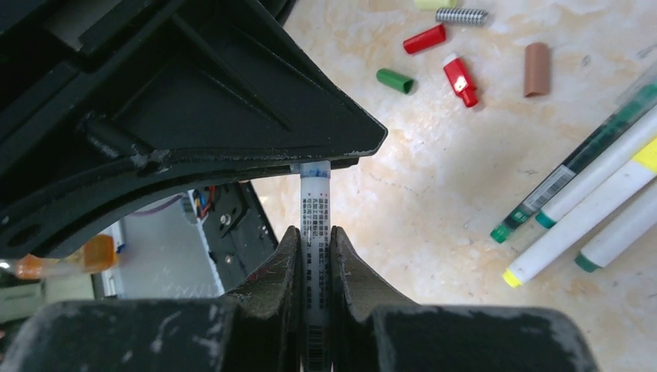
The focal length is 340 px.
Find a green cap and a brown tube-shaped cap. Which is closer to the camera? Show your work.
Green cap: pixel (390, 77), depth ≈ 26.6 cm
Brown tube-shaped cap: pixel (537, 50), depth ≈ 19.8 cm
Compare the depths: 19.8 < 26.6
Answer: brown tube-shaped cap
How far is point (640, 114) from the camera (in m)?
0.168
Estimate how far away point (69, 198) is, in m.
0.081
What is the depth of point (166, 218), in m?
0.552
